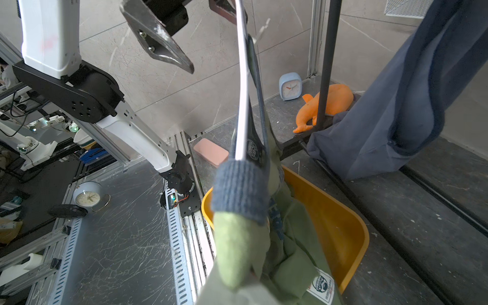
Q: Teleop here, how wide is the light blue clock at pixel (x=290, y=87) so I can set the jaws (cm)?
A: 9.6 cm
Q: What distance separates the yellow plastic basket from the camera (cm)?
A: 39.7 cm
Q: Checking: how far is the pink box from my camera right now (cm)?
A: 65.3 cm
